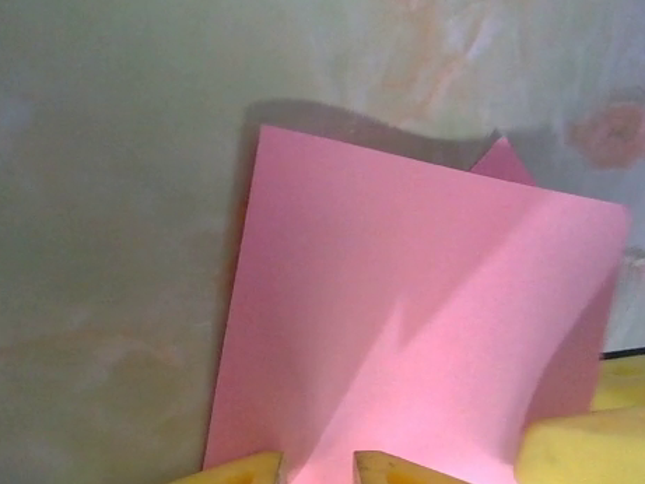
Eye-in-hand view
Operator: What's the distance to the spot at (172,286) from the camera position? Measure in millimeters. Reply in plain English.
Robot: From where the picture was taken, the spot at (172,286) is about 72 mm away.
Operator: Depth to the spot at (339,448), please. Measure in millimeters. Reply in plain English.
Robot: From the viewpoint of this photo, the spot at (339,448) is 98 mm away.
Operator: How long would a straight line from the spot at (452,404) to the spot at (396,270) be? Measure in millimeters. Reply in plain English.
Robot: The Euclidean distance from the spot at (452,404) to the spot at (396,270) measures 35 mm.
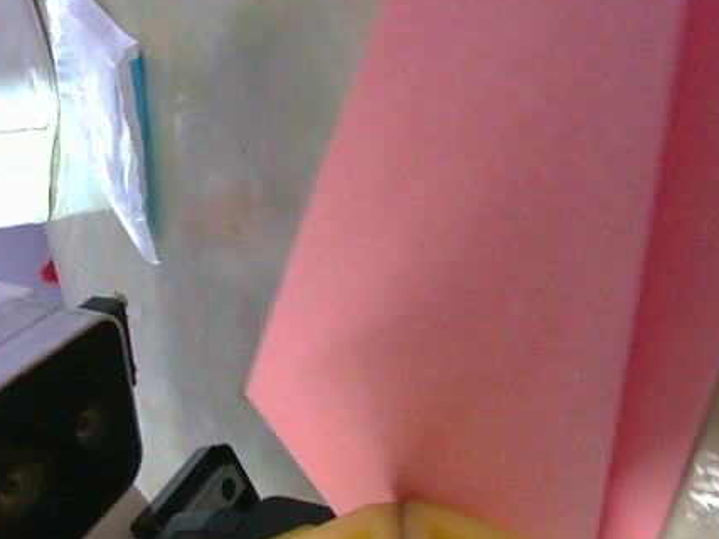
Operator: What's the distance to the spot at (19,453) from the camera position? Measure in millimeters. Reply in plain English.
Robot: From where the picture was taken, the spot at (19,453) is about 112 mm away.
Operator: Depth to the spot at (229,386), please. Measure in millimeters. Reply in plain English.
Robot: From the viewpoint of this photo, the spot at (229,386) is 262 mm away.
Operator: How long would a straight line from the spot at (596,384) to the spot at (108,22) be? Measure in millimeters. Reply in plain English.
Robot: The Euclidean distance from the spot at (596,384) to the spot at (108,22) measures 258 mm.
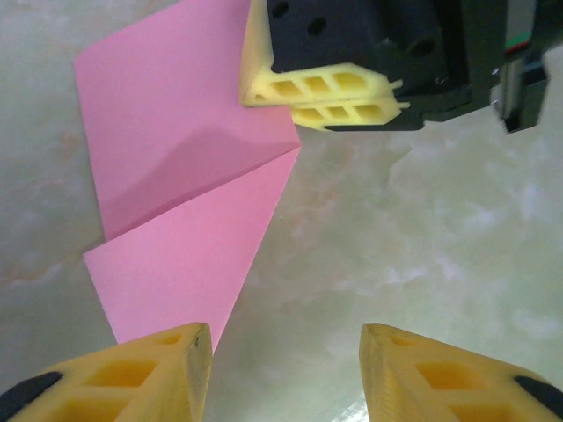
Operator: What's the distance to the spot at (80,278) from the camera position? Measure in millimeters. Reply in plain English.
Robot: From where the picture was taken, the spot at (80,278) is about 152 mm away.
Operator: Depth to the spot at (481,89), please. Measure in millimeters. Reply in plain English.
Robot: From the viewpoint of this photo, the spot at (481,89) is 98 mm away.
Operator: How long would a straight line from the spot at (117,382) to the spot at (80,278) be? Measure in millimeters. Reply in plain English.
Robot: The Euclidean distance from the spot at (117,382) to the spot at (80,278) measures 98 mm.
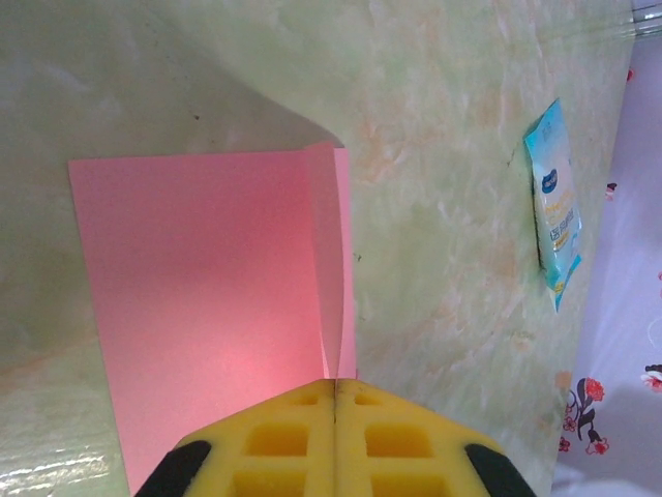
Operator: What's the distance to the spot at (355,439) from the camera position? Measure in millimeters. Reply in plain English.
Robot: From where the picture was taken, the spot at (355,439) is about 65 mm away.
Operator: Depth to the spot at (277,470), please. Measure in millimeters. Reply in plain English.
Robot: From the viewpoint of this photo, the spot at (277,470) is 58 mm away.
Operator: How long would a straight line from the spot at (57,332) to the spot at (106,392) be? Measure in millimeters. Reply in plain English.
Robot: The Euclidean distance from the spot at (57,332) to the spot at (106,392) measures 22 mm.
